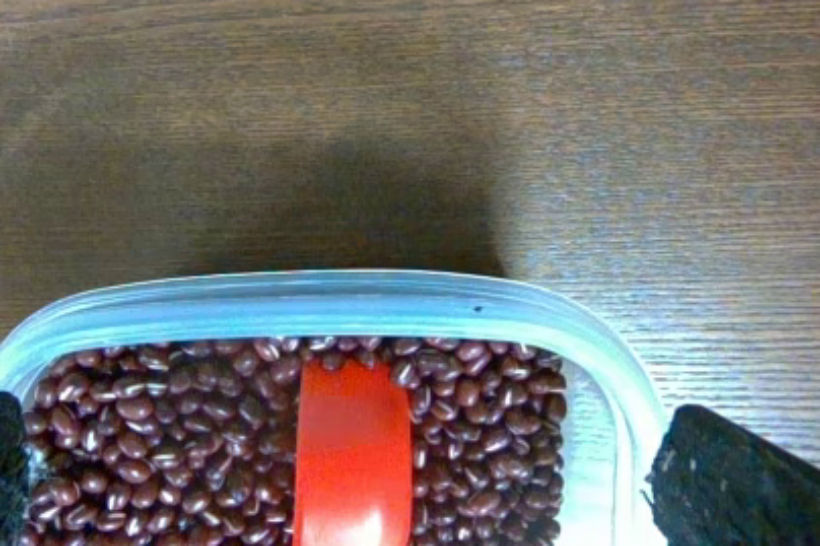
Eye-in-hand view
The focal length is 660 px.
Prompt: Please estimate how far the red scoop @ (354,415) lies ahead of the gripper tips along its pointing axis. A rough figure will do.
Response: 5 cm

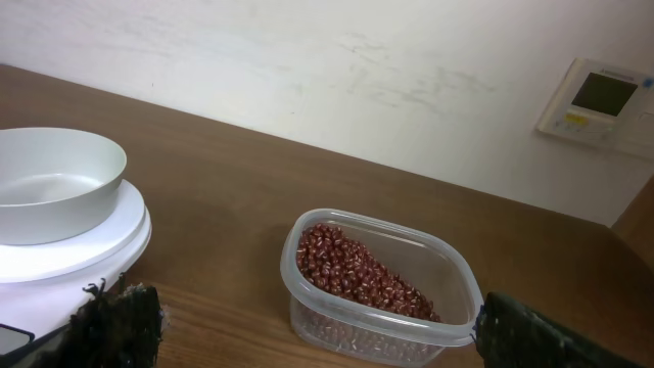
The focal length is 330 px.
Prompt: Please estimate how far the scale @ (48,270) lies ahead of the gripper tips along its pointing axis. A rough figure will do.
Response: 11 cm

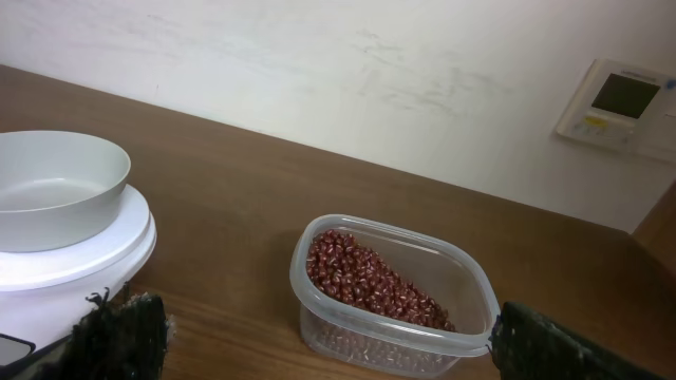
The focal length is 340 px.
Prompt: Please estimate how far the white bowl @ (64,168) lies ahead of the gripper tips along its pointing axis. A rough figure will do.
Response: 21 cm

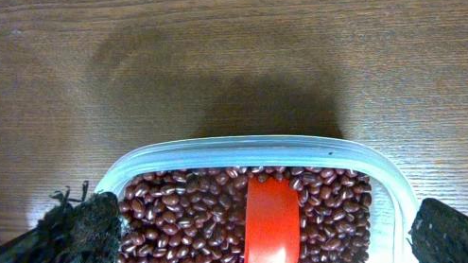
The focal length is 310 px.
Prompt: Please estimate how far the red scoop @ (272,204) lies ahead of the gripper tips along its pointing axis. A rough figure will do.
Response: 5 cm

